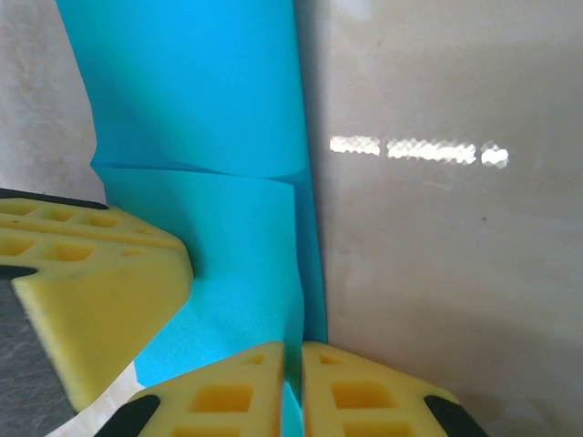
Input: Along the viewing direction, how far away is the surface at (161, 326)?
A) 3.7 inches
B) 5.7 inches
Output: A
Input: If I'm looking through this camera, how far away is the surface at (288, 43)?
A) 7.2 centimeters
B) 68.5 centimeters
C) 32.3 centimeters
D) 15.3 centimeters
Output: A
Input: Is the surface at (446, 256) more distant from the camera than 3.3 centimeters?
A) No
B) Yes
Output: B
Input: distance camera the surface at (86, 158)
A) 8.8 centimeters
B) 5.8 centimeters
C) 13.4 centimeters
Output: C
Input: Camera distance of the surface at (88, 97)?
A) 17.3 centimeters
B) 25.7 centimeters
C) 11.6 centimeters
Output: C
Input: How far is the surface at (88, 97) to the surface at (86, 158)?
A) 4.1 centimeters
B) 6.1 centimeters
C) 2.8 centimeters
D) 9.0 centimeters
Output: C
